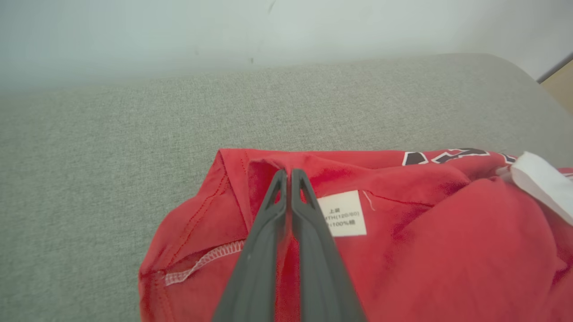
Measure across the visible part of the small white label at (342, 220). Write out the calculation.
Actual size ≈ 2.4 cm
Edge pixels: (337, 194), (346, 235)
Size in pixels = √((346 - 337)² + (235 - 194)²) = 42 px
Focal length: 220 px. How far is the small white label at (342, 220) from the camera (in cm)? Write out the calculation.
Depth = focal length · actual size / size in pixels = 220 · 2.4 / 42 = 12.6 cm
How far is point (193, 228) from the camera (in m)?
0.129
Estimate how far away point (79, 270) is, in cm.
11.5
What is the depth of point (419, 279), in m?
0.105
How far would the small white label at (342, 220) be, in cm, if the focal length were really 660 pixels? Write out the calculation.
Depth = focal length · actual size / size in pixels = 660 · 2.4 / 42 = 37.7 cm
